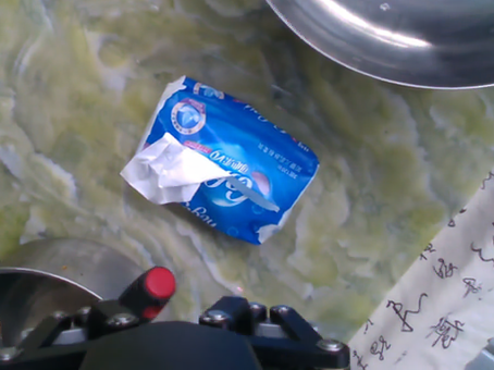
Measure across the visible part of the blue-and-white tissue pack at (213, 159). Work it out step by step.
True size ≈ 14.2 cm
Endpoints: (148, 125), (294, 203)
Size in the image = √((294 - 148)² + (203 - 125)²) = 166 px
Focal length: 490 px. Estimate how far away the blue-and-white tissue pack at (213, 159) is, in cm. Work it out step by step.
Distance = focal length × true size / size in the image = 490 × 14.2 / 166 = 41.9 cm
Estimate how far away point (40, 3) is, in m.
0.452
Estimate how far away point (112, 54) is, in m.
0.458
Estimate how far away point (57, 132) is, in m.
0.480
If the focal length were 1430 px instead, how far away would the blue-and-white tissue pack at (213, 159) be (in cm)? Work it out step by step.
Distance = focal length × true size / size in the image = 1430 × 14.2 / 166 = 122.3 cm
